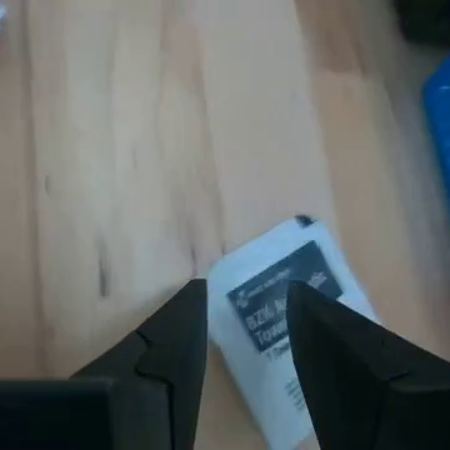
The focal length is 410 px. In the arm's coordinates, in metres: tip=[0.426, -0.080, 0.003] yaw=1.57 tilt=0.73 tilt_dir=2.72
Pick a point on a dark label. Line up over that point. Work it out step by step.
Dark label: pixel (256, 299)
Spot straight below the gripper: (232, 299)
Gap right in the picture ≈ 0.008 m
Gap up in the picture ≈ 0.000 m
Picture right, in the arm's axes = (cos(yaw), sin(yaw)) = (cos(1.57), sin(1.57)) = (0.001, 1.000)
Picture up, in the arm's axes = (-sin(yaw), cos(yaw)) = (-1.000, 0.001)
Move = gap right * picture right + gap up * picture up = 0.008 * (0.001, 1.000) + 0.000 * (-1.000, 0.001) = (0.000, 0.008) m
Goal = tip + move = (0.426, -0.080) + (0.000, 0.008) = (0.426, -0.072) m
Length of the move = sqrt(0.000^2 + 0.008^2) = 0.008 m
Lined up before moving (within 0.02 m)? 0.008 < 0.02, so yes
